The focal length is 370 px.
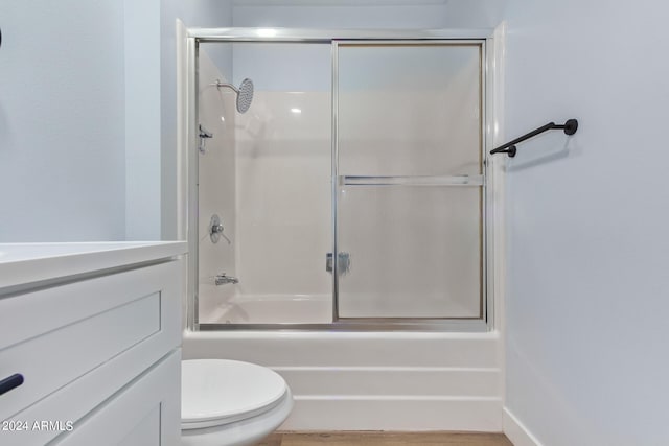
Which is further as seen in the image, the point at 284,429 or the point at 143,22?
the point at 284,429

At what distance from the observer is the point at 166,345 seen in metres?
0.72

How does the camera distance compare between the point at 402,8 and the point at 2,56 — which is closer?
the point at 2,56

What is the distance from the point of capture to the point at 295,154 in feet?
8.91

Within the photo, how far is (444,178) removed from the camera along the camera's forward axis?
76.9 inches

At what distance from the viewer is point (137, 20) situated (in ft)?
4.62

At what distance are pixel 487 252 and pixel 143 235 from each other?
1518 millimetres

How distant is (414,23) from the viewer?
2.72m

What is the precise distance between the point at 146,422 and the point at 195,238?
1258mm

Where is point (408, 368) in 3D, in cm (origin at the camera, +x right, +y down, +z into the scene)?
(34, 66, 169)

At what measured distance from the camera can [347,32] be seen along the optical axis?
1.83m

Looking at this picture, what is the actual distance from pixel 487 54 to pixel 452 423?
1.73 metres

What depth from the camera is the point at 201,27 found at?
6.24 ft

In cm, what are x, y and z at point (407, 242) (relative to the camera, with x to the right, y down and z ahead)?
(42, 11, 215)

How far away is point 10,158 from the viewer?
2.95 feet

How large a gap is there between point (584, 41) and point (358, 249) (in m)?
1.35

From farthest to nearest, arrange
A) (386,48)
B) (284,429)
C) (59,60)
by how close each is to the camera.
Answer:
1. (386,48)
2. (284,429)
3. (59,60)

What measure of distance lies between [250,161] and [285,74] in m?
0.69

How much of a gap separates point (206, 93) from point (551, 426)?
6.90 feet

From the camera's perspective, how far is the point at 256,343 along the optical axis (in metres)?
1.70

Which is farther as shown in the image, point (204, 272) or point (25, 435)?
point (204, 272)

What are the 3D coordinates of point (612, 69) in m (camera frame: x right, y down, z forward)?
(0.76, -0.42, 1.01)

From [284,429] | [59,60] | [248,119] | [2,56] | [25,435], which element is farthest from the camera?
[248,119]
